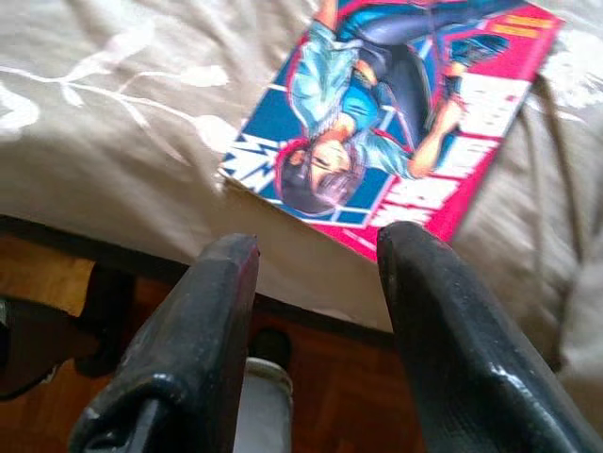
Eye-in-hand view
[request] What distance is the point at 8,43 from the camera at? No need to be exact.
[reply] 257 millimetres.
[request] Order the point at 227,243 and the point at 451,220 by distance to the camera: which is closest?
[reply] The point at 227,243.
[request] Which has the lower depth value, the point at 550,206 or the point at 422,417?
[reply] The point at 422,417.
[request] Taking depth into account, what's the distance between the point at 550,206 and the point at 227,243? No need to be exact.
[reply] 251 millimetres.
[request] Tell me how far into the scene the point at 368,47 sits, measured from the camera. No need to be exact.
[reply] 254 millimetres.
